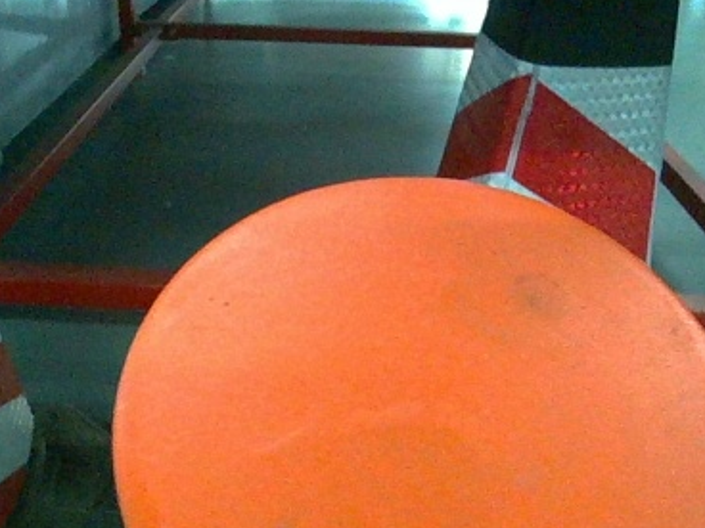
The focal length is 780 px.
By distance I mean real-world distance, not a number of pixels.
Pixel (x=594, y=152) lies at a distance from pixel (x=451, y=479) of about 53cm.
The real-world distance between pixel (x=571, y=50) and pixel (x=274, y=396) is approximately 51cm.
Taking depth into account, pixel (x=251, y=404) and pixel (x=659, y=368) are 3cm apart.
Looking through the camera, pixel (x=251, y=404) is about 6cm away.
Ranking pixel (x=594, y=152) and pixel (x=274, y=396) by depth, the farther comes out as pixel (x=594, y=152).
